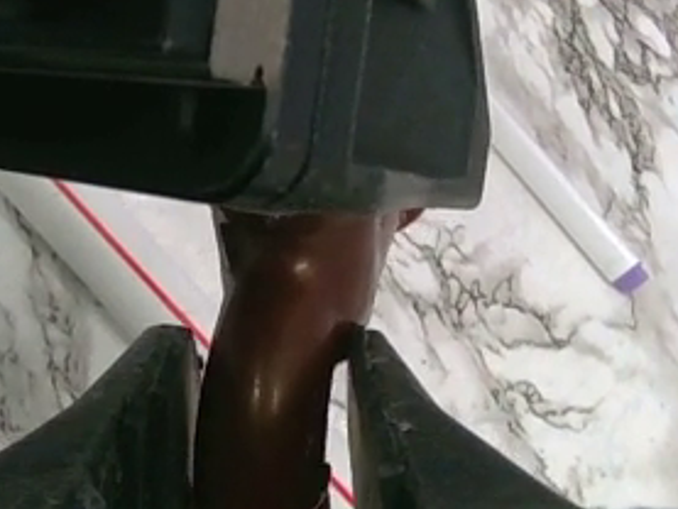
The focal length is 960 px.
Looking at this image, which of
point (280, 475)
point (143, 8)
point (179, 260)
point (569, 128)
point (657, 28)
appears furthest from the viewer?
point (657, 28)

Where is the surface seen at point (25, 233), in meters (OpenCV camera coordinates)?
(-0.101, -0.007, 0.305)

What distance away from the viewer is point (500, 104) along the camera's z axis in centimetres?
34.7

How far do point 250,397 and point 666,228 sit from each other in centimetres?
26.3

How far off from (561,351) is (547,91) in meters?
0.100

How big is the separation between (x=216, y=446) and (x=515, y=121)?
9.96 inches

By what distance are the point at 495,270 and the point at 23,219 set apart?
0.160 m

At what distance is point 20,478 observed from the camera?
0.087 meters

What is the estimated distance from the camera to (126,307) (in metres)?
0.287

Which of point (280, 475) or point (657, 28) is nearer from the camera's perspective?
point (280, 475)

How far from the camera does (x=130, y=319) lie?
11.40 inches

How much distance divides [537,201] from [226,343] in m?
0.234

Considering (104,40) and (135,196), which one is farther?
(135,196)

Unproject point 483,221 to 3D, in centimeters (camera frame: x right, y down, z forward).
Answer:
(5.1, -1.2, 34.0)

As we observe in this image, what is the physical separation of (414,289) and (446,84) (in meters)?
0.207

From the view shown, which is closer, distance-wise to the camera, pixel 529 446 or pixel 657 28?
pixel 529 446

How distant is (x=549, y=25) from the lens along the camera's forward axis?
0.374m

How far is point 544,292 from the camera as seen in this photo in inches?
13.26

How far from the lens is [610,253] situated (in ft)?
1.108

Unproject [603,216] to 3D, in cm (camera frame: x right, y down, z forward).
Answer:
(9.6, -1.4, 35.1)

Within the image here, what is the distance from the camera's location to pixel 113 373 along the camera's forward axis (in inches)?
4.80

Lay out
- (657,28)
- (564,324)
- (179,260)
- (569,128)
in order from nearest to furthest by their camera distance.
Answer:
(179,260) → (564,324) → (569,128) → (657,28)

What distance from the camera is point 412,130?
116 millimetres
